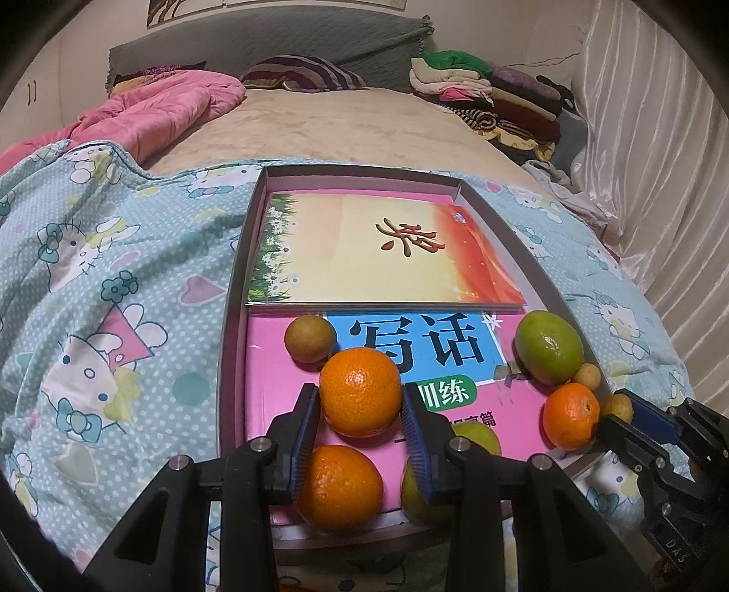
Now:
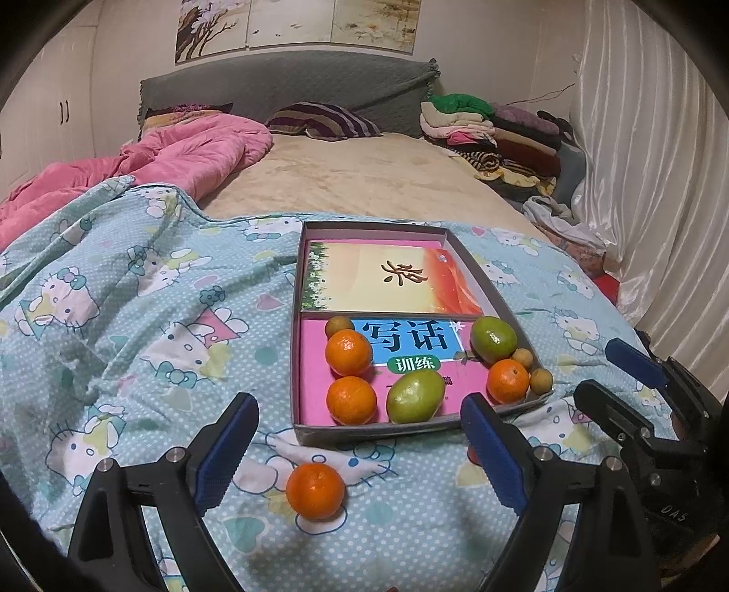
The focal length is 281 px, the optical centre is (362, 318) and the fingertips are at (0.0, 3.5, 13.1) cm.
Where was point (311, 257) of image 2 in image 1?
[270, 214]
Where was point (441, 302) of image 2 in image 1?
[469, 283]
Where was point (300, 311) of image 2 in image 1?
[244, 304]
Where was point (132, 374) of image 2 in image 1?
[37, 413]
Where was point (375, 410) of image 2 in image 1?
[380, 497]
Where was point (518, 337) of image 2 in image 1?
[584, 347]
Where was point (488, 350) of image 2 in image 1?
[546, 367]
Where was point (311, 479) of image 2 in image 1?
out of view
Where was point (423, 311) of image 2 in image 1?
[444, 299]
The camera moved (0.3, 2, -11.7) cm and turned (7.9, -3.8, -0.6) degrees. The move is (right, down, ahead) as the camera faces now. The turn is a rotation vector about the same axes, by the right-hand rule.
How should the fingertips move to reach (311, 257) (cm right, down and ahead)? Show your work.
Same point in image 1: (270, 214)
Lens distortion: too large to triangulate
Depth ≈ 35.1 cm
Right of the camera ≈ -6.6 cm
Down from the camera ≈ -7.9 cm
Offset = (right, down, depth) - fingertips = (-6.6, -7.9, 35.1) - (0.0, 3.5, 13.1) = (-6.6, -11.4, 22.0) cm
Between the fingers? no
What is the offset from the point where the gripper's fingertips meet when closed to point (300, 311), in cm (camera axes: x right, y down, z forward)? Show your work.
Same point in image 1: (244, 304)
Lens distortion: too large to triangulate
Depth ≈ 27.9 cm
Right of the camera = (x - centre x) × depth / focal length = (300 - 362) × 27.9 / 281 = -6.2 cm
Down from the camera = (y - centre y) × depth / focal length = (311 - 318) × 27.9 / 281 = -0.7 cm
Offset = (right, down, depth) - fingertips = (-6.2, -0.7, 27.9) - (0.0, 3.5, 13.1) = (-6.2, -4.2, 14.8) cm
Between the fingers? no
